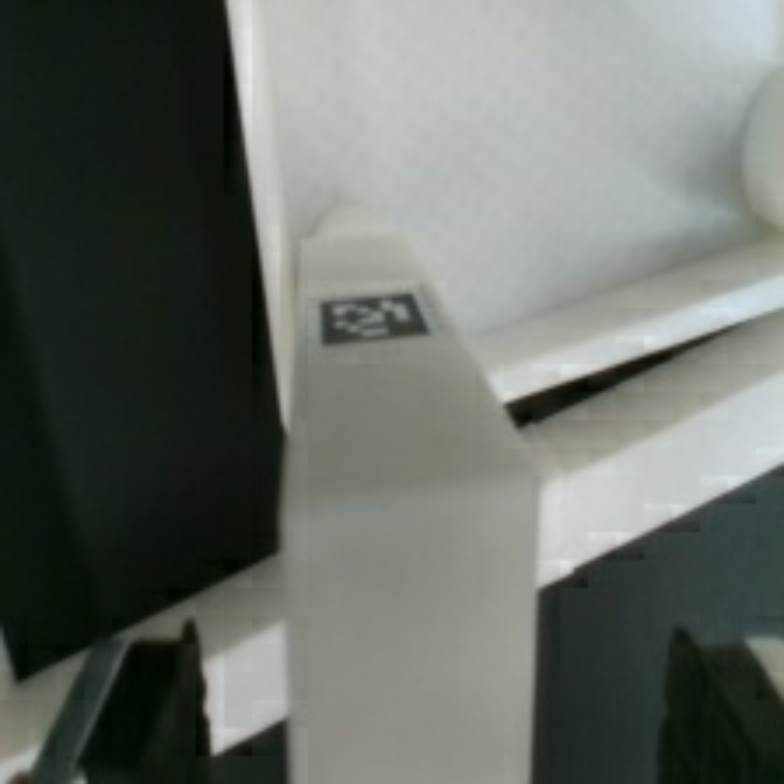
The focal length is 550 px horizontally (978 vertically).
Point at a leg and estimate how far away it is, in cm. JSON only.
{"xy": [404, 526], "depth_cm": 6.7}
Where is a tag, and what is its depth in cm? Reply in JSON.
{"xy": [372, 313], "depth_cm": 11.6}
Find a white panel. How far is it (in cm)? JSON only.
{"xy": [526, 176], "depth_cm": 19.8}
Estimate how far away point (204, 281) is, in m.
0.192
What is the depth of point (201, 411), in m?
0.200
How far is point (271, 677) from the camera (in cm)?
18.9
